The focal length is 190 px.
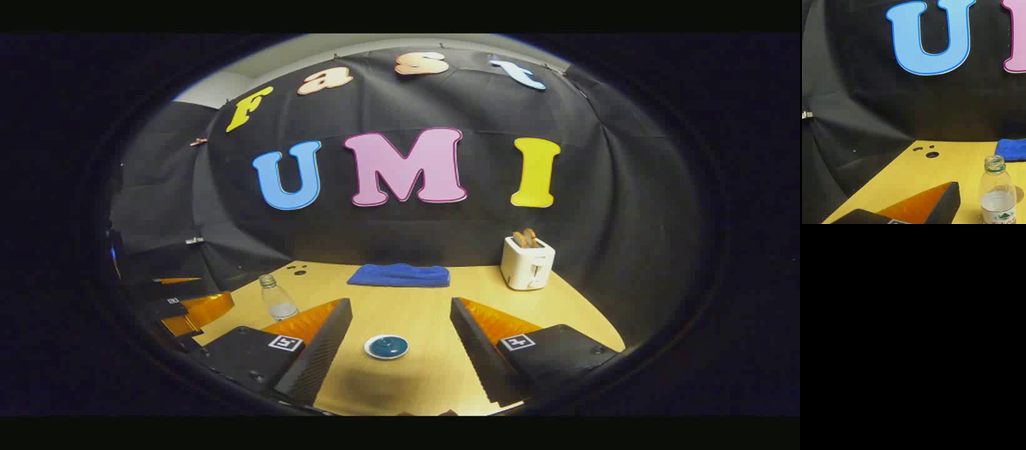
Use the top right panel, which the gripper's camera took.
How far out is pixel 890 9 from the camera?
614 millimetres

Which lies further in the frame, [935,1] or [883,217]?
[935,1]

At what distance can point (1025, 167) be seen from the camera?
47.4cm

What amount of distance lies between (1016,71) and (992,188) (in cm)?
46.0

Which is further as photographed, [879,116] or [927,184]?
[879,116]

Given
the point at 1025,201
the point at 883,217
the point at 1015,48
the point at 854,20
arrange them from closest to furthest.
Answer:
the point at 883,217 < the point at 1025,201 < the point at 1015,48 < the point at 854,20

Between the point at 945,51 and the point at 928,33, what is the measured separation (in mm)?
97

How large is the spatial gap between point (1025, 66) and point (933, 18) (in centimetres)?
36.6

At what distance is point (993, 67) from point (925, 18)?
313 mm

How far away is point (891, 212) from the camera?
116mm

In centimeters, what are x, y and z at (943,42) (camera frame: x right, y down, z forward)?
(8.6, -26.2, 58.2)

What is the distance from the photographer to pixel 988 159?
0.242m

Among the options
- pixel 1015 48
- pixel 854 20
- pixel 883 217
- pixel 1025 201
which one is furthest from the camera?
pixel 854 20

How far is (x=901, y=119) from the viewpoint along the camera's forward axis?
2.555 ft

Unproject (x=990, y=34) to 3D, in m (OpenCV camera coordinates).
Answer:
(0.227, -0.288, 0.515)

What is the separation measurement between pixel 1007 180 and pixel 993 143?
47.9 centimetres

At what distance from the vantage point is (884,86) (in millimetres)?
739

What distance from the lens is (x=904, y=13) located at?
1.962 ft

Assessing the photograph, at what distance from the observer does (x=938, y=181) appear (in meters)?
0.526

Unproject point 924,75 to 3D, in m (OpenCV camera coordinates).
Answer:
(0.035, -0.147, 0.658)

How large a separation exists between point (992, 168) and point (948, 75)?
0.463 m

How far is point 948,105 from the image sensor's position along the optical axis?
676mm

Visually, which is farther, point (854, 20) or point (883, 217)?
point (854, 20)
